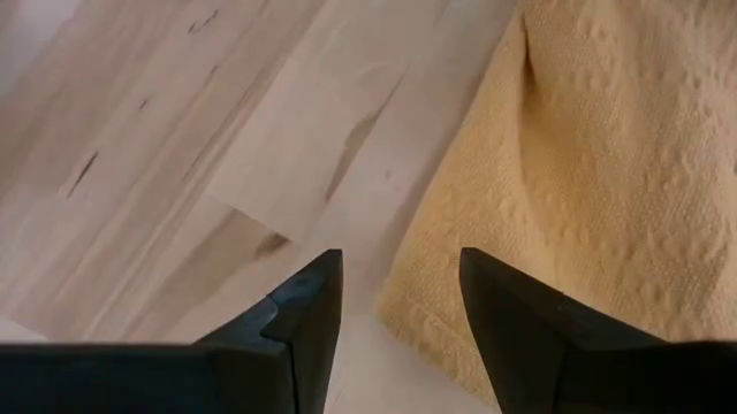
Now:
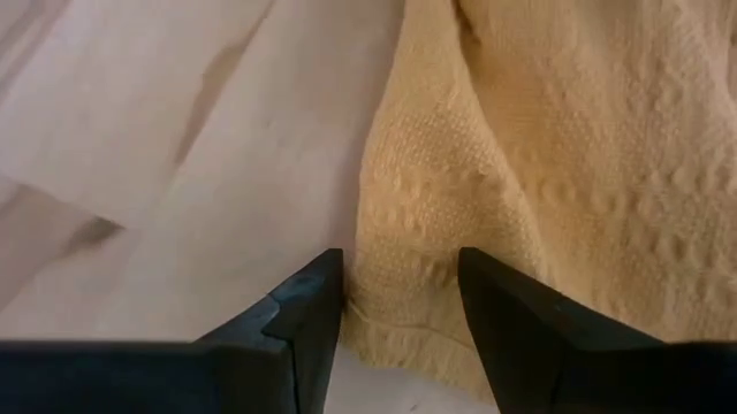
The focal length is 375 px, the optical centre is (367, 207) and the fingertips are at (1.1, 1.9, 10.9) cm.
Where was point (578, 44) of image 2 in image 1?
[616, 125]
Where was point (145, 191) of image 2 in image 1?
[305, 217]
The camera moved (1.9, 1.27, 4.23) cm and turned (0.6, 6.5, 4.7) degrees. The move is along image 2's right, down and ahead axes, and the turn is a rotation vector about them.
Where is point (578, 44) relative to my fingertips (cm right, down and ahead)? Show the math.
In image 1: (616, 125)
Lens distortion: small
Without the rotation = (616, 125) rotated by (-0.6, -6.5, -4.7) degrees = (552, 117)
Shift in y = 117 − 44 = 73 px
Pixels from centre = 117 − 207 = -90 px
Depth = (focal length × move down − pixels from centre × move ahead) ÷ shift = (375 × 1.27 − (-90) × 4.23) ÷ 73 = (476.25 − (-380.7)) ÷ 73 = 856.95 ÷ 73 = 11.7 cm
Right of the camera ≈ 6.7 cm
Down from the camera ≈ -5.2 cm
From the fingertips = (right, down, depth) − fingertips = (6.7, -5.2, 11.7) − (1.1, 1.9, 10.9) = (5.6, -7.1, 0.8) cm
If I closed now, would that point be between the fingertips? no
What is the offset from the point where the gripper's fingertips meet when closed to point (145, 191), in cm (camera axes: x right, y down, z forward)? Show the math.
In image 1: (305, 217)
Lens distortion: small
Without the rotation = (305, 217) rotated by (-0.6, -6.5, -4.7) degrees = (262, 228)
Shift in x = 262 − 145 = 117 px
Pixels from centre = 262 − 367 = -105 px
Depth = (focal length × move right − pixels from centre × move ahead) ÷ shift = (375 × 1.9 − (-105) × 4.23) ÷ 117 = (712.5 − (-444.15)) ÷ 117 = 1156.65 ÷ 117 = 9.9 cm
Right of the camera = (x − centre x) × depth ÷ focal length = (145 − 367) × 9.9 ÷ 375 = -5.9 cm
Down from the camera = (y − centre y) × depth ÷ focal length = (191 − 207) × 9.9 ÷ 375 = -0.4 cm
From the fingertips = (right, down, depth) − fingertips = (-5.9, -0.4, 9.9) − (1.1, 1.9, 10.9) = (-7.0, -2.3, -1.0) cm
If I closed now, would that point be between the fingertips? no
